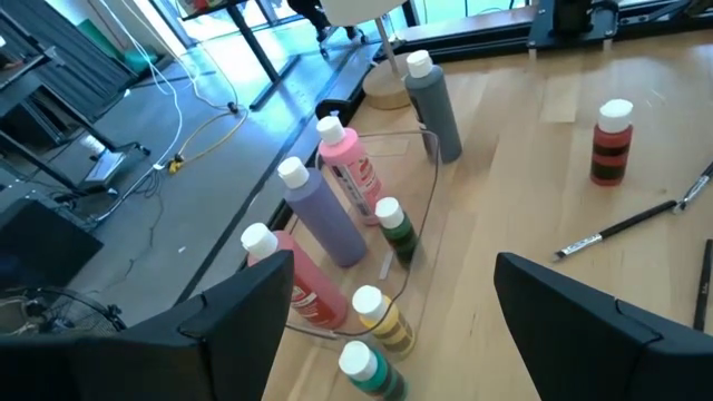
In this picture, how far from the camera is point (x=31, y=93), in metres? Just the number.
2.509
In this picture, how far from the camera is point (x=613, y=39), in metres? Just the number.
0.559
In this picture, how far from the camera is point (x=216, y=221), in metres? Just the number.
2.100
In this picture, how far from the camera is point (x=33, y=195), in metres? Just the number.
2.193
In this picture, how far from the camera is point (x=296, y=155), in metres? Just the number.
2.251
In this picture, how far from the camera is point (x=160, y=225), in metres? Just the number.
2.293
